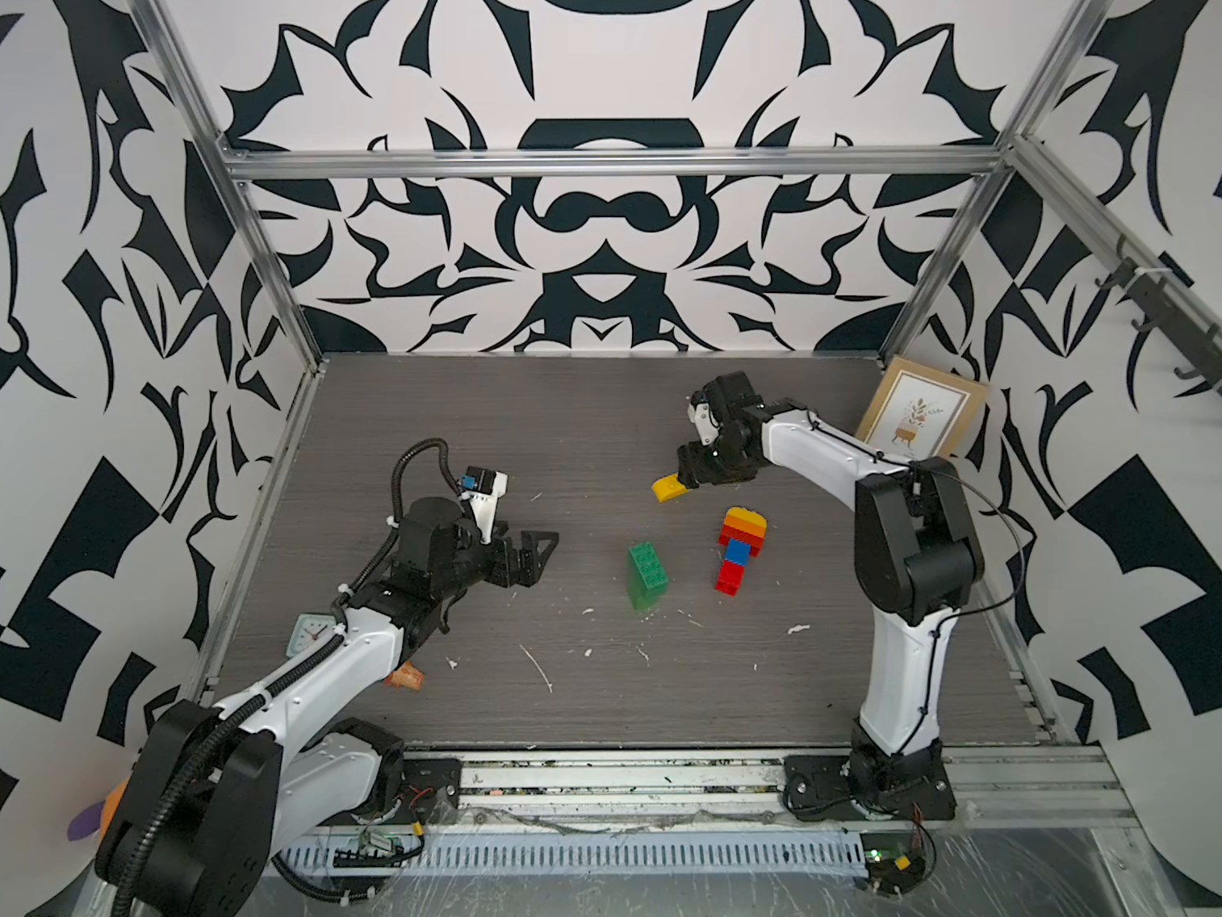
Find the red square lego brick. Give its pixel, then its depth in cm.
(729, 580), 90.6 cm
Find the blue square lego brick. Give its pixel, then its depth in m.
(734, 554), 0.963 m
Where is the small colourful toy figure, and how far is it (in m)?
(407, 675), 0.823 m
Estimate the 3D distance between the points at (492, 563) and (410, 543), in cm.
13.7
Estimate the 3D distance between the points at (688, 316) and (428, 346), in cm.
53.2
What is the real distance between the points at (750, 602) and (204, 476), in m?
0.849
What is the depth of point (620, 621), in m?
0.898
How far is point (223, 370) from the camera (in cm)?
97.9
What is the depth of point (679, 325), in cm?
122.2
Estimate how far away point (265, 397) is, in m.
1.110
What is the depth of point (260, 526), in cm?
104.8
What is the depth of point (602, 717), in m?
0.817
